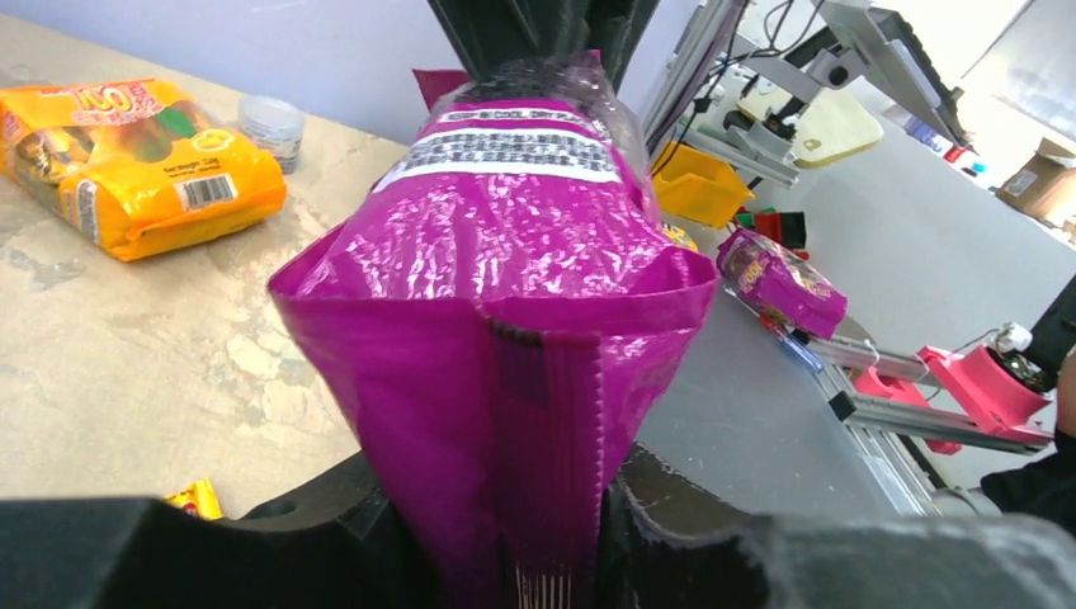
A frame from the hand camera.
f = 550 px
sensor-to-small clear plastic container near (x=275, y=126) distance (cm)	51.3
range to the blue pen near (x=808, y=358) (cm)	70.2
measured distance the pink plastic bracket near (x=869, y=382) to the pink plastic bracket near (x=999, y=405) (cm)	20.1
